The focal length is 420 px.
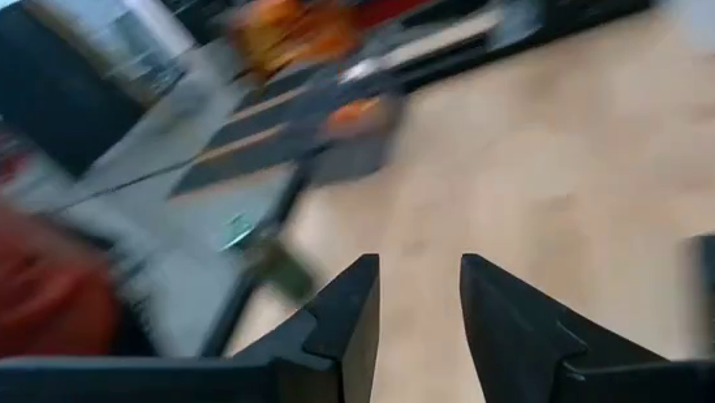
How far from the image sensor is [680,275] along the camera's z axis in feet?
0.866

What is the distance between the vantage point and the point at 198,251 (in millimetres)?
2535

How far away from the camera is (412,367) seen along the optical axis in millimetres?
323

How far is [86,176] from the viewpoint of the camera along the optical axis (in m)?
4.866

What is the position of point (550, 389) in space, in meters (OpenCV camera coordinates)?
(0.029, 0.029, 0.062)

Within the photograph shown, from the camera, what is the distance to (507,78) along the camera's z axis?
53.5cm

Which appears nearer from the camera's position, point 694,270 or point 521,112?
point 694,270

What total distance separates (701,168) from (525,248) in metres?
0.146

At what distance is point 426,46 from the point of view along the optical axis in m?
0.709

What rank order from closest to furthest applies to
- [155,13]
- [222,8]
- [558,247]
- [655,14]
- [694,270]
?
1. [694,270]
2. [558,247]
3. [655,14]
4. [222,8]
5. [155,13]

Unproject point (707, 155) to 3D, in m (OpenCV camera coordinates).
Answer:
(0.274, -0.036, 0.312)

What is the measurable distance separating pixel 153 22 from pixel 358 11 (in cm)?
357.2

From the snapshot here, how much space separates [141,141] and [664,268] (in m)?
5.673

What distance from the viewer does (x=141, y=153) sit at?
4790mm

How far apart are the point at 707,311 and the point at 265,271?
32.6cm

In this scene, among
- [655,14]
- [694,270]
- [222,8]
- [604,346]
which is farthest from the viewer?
[222,8]

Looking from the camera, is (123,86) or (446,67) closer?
(446,67)

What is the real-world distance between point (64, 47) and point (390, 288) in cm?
549.6

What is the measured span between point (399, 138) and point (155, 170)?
4.041 m

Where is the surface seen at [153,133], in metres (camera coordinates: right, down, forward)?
(-2.413, -0.802, 5.132)

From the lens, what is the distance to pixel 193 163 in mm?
3663

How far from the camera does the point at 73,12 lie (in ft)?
15.245

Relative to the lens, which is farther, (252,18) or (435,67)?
(435,67)
